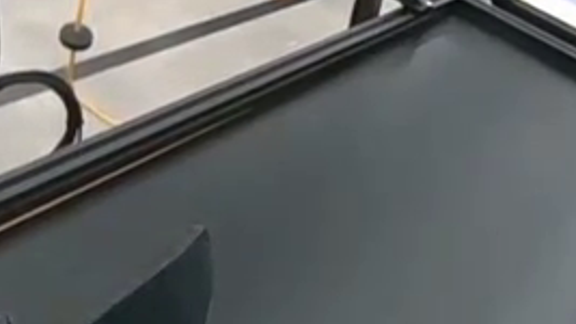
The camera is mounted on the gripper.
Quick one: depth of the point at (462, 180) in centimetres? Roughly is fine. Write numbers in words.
fifty-four centimetres
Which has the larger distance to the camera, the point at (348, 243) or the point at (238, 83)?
the point at (238, 83)
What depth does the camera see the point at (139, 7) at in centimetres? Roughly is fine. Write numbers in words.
two hundred forty-eight centimetres
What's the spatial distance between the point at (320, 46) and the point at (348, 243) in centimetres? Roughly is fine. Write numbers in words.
twenty-three centimetres
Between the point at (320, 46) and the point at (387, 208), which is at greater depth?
the point at (320, 46)
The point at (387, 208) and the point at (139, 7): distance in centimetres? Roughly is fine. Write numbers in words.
two hundred thirteen centimetres
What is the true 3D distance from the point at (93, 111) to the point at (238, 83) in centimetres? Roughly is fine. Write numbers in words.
one hundred fifty centimetres
